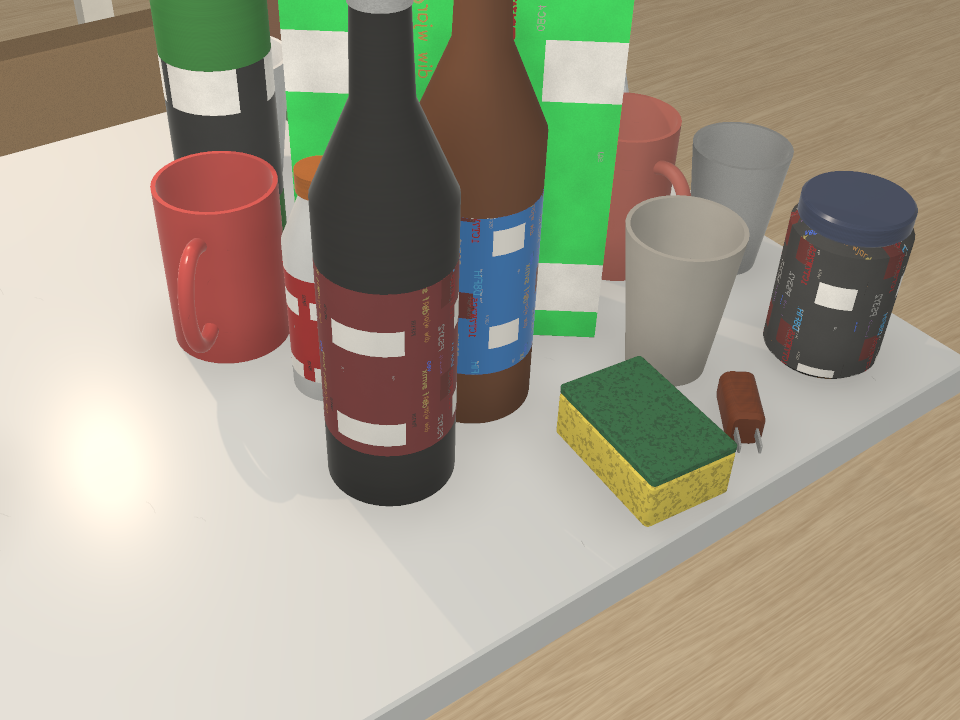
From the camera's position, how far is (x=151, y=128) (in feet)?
3.282

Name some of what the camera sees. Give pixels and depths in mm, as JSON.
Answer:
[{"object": "mug", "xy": [222, 254], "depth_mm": 701}, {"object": "sponge", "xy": [645, 440], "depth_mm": 651}]

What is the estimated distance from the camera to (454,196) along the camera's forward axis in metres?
0.562

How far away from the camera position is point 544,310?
2.538 feet

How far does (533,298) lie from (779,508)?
4.391ft

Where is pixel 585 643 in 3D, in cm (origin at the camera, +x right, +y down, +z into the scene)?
(15.5, 41.7, 168.3)

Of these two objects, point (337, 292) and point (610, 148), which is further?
point (610, 148)

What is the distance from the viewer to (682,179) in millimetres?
772

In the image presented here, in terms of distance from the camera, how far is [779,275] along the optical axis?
74.8 cm

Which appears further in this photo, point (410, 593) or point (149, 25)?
point (149, 25)

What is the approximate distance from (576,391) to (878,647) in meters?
1.212

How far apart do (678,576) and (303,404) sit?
3.884 ft

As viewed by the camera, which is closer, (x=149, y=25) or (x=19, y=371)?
(x=19, y=371)

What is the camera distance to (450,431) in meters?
0.654

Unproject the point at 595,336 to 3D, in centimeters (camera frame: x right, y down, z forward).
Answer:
(8.0, -1.6, 78.9)

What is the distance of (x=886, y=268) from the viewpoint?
2.299 feet

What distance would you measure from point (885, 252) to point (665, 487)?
207 millimetres

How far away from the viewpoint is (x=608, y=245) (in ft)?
2.700
